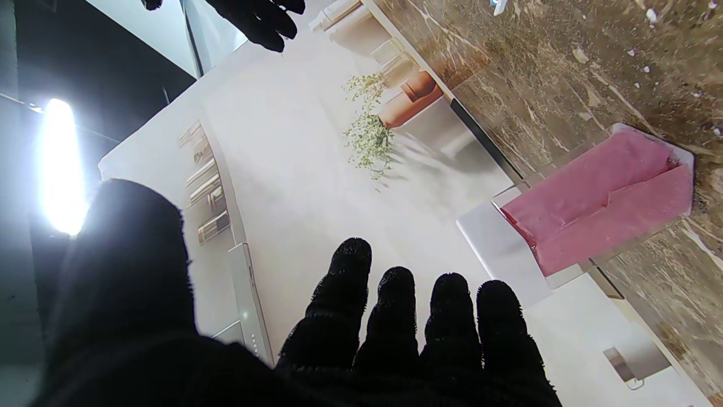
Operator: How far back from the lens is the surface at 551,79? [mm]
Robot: roughly 257 mm
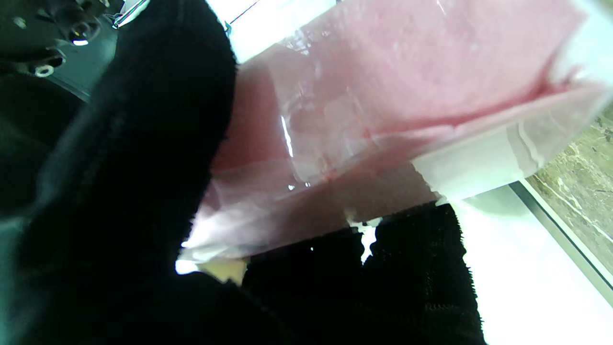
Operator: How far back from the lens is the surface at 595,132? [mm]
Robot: roughly 235 mm
